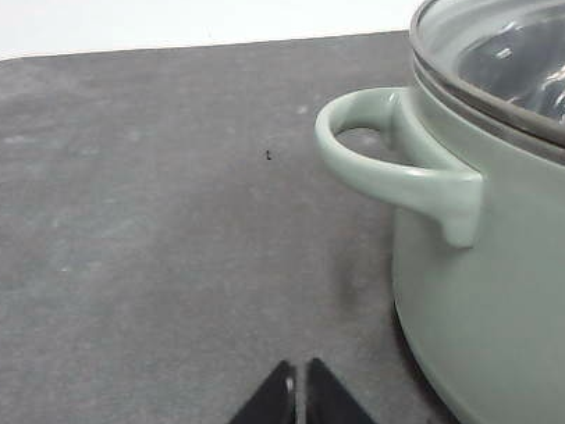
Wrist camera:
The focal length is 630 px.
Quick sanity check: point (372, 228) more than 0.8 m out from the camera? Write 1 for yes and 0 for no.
0
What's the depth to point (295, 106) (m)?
0.564 m
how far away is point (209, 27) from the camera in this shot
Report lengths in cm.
72.6 cm
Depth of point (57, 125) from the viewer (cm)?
57.0 cm
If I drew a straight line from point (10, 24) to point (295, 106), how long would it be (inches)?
14.5 in
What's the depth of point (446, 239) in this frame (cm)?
18.8 cm
